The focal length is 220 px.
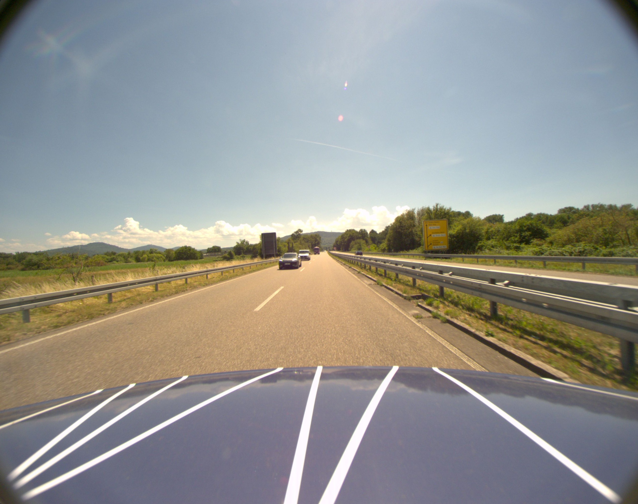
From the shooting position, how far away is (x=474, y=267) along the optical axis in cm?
1816

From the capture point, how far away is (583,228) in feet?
65.3

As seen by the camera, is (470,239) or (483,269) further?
(470,239)

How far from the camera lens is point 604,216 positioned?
19.8m

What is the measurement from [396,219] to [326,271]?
39462mm

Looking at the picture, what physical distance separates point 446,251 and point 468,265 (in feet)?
43.2

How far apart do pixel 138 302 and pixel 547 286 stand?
51.3 feet

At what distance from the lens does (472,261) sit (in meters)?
22.7

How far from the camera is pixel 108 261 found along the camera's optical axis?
18.2 meters

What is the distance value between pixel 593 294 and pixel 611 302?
1098mm

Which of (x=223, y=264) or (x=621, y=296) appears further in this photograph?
(x=223, y=264)

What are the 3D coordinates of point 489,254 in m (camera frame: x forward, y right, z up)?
(25.25, 19.10, -0.02)

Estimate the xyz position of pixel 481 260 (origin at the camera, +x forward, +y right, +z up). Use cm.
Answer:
(1903, 1366, -56)

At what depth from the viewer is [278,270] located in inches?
817

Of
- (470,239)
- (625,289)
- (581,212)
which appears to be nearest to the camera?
(625,289)

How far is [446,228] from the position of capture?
30.4 metres

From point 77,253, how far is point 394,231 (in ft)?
157

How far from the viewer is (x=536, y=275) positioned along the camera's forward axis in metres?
12.2

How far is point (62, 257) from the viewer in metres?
16.3

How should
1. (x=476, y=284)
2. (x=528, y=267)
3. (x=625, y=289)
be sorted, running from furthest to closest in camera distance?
(x=528, y=267) > (x=625, y=289) > (x=476, y=284)

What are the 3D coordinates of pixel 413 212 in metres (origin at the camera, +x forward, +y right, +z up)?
(51.21, 21.28, 9.64)

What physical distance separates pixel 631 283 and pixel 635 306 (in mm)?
5414
